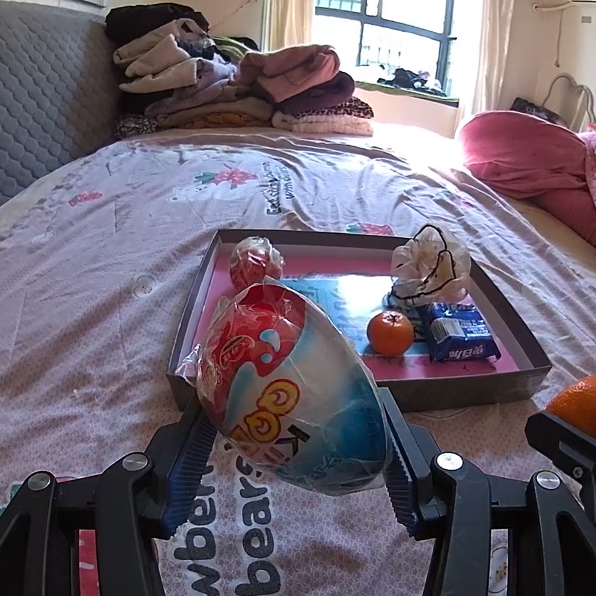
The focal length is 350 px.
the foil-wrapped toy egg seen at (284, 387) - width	4.2cm.
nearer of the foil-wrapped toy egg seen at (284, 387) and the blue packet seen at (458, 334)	The foil-wrapped toy egg.
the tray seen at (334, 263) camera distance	39.7cm.
